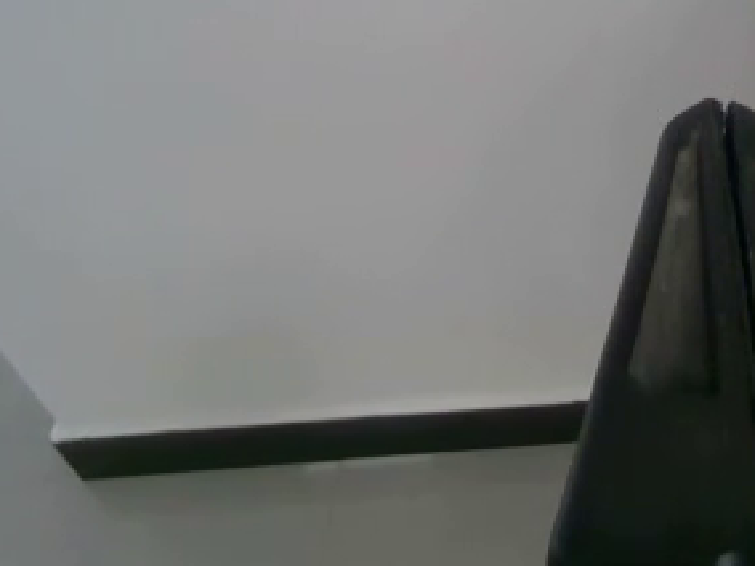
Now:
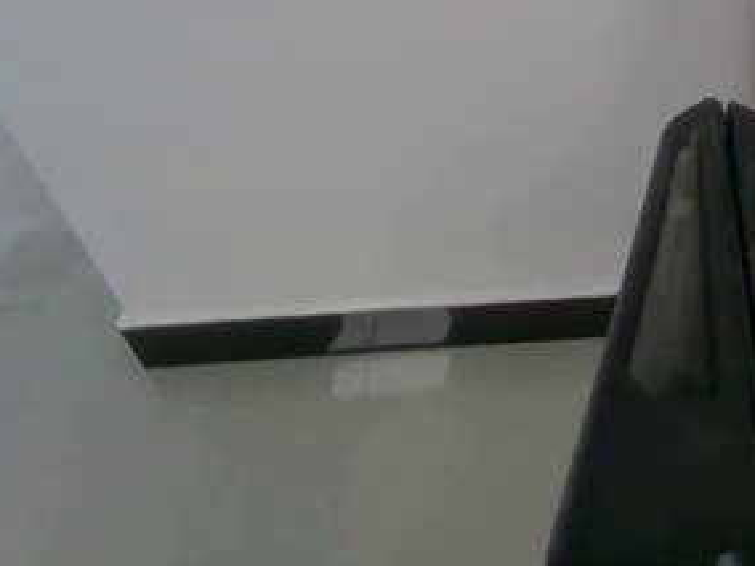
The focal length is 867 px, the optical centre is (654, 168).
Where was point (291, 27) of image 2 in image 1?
[239, 125]
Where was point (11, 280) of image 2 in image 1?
out of view
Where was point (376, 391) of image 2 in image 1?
[346, 509]
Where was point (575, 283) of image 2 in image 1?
[573, 387]
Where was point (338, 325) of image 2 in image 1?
[305, 434]
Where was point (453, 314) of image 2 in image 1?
[434, 421]
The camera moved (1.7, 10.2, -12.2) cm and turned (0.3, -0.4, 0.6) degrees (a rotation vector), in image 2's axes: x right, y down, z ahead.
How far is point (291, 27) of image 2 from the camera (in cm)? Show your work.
Same point in image 1: (239, 125)
Lens distortion: small
With the camera's turn undone = (239, 125) rotated by (-0.3, 0.4, -0.6) degrees = (246, 134)
Parallax in y = 134 - 27 = 107 px
Pixels from centre = 134 - 168 = -34 px
Depth = (focal length × move down - pixels from centre × move ahead) / parallax = (867 × 10.2 - (-34) × (-12.2)) / 107 = (8843.4 - 414.8) / 107 = 8428.6 / 107 = 78.8 cm
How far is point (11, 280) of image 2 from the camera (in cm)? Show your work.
Same point in image 1: out of view, so can't triangulate
Depth by eye ≈ 111.9 cm
